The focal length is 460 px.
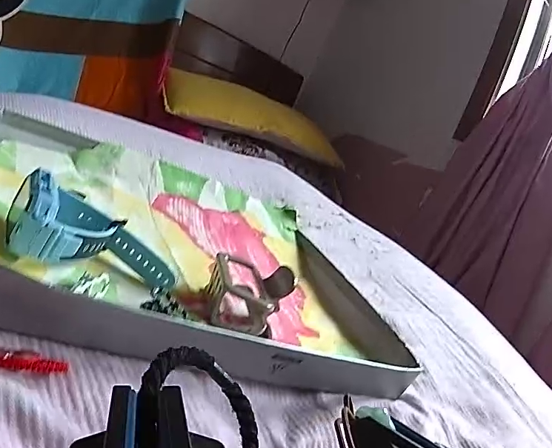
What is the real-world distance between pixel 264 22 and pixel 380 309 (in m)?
1.718

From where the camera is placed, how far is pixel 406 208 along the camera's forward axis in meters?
1.496

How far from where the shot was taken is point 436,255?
1.325 metres

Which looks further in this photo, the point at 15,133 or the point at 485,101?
the point at 485,101

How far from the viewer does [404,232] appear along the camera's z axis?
1.455 metres

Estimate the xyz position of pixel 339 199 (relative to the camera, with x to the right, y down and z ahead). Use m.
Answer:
(0.244, -0.094, 1.720)

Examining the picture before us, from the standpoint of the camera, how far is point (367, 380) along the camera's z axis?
312 mm

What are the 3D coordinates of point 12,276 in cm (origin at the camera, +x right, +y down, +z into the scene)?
(-10.4, 2.0, 15.9)

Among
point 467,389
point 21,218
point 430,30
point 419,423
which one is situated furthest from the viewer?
point 430,30

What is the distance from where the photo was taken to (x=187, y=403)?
0.211 metres

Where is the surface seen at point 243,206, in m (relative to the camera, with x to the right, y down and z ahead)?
(-0.035, -0.019, 0.495)

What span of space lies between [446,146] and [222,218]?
1199 mm

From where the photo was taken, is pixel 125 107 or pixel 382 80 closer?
pixel 125 107

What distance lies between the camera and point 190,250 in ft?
1.247

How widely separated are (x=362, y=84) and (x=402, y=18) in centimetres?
35.6

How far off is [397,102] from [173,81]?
84.2 centimetres

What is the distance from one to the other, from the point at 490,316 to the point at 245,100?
1.010m

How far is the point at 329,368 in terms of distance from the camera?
27.9 centimetres

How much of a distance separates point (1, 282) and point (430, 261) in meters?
1.312

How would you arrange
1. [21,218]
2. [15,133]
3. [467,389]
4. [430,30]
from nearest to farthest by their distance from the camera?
[21,218] → [15,133] → [467,389] → [430,30]

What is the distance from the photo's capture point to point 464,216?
1277 mm

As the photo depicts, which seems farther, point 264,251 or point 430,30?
point 430,30

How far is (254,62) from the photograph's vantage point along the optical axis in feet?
6.325
